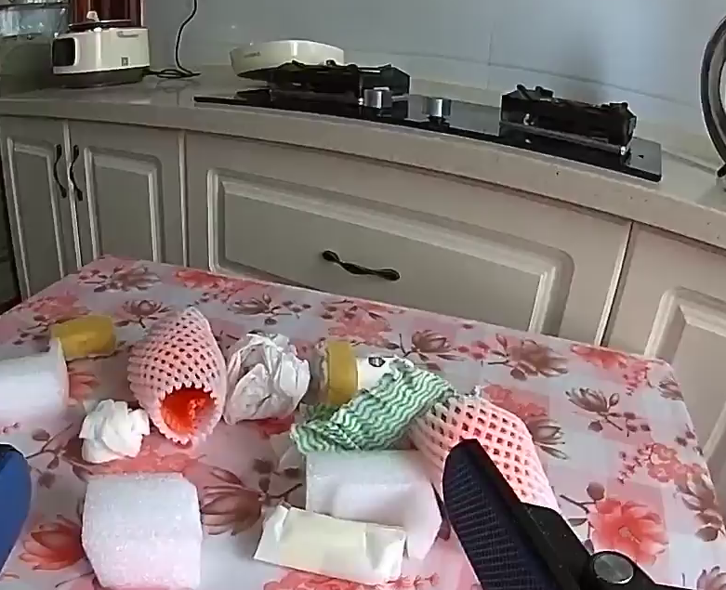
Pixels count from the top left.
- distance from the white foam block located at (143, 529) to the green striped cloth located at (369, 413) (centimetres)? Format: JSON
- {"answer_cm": 16.7}
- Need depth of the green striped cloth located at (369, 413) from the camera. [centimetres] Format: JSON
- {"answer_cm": 38.6}
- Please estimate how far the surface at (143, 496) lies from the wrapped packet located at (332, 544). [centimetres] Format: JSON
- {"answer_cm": 12.3}
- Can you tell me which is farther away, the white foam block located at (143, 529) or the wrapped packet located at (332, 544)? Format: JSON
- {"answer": "wrapped packet"}
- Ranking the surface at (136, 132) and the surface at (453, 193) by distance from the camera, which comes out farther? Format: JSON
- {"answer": "surface at (136, 132)"}
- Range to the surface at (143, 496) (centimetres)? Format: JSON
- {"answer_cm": 30.6}
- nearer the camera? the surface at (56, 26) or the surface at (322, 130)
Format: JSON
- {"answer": "surface at (322, 130)"}
